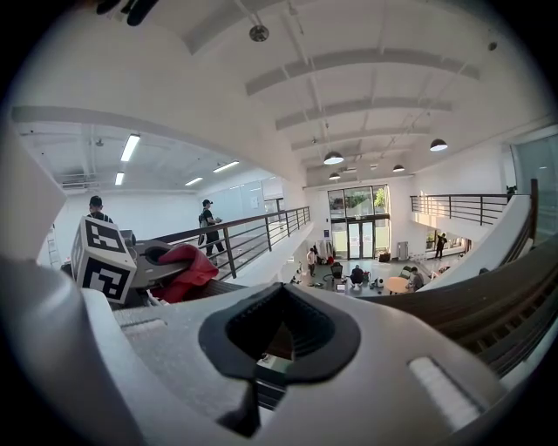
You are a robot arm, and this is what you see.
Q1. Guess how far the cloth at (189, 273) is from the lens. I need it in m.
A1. Relative to the camera, the cloth at (189, 273) sits at a depth of 0.19 meters.

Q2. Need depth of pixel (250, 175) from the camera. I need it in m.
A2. Pixel (250, 175) appears at a camera distance of 5.42 meters.

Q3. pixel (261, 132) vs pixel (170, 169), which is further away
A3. Measured from the camera, the farther of pixel (261, 132) and pixel (170, 169) is pixel (170, 169).

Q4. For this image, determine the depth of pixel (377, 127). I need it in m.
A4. The picture puts pixel (377, 127) at a depth of 3.46 meters.

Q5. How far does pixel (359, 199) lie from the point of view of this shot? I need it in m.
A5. The depth of pixel (359, 199) is 6.91 meters.

